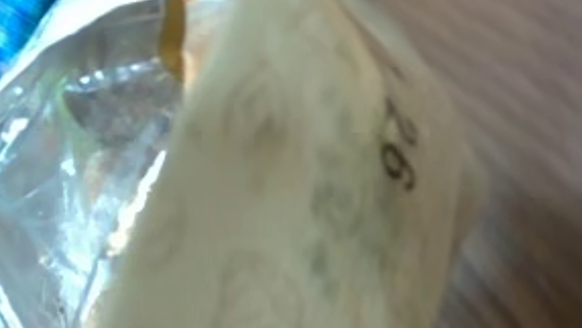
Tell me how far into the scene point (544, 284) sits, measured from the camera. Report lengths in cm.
22 cm
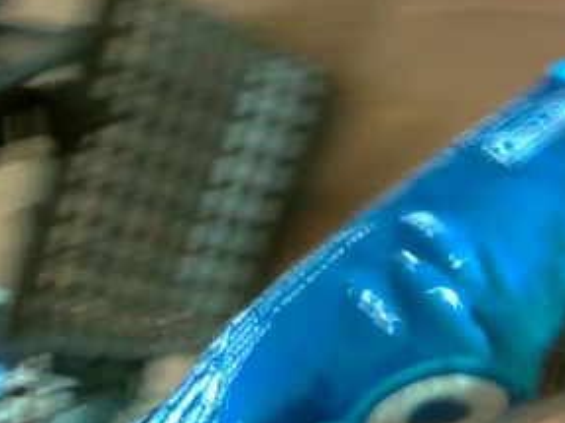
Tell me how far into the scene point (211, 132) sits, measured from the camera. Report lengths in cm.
61 cm
